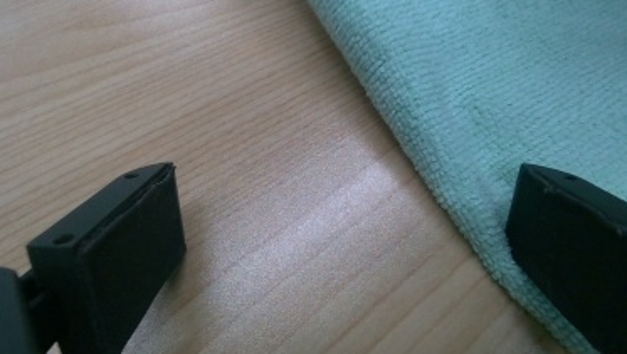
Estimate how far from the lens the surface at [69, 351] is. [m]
0.061 m
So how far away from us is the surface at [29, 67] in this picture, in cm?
12.4 cm
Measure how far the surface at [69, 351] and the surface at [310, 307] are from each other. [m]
0.050 m
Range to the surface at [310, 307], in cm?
9.1 cm
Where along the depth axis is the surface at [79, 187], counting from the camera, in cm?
10.5 cm
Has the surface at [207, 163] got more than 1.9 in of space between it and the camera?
yes
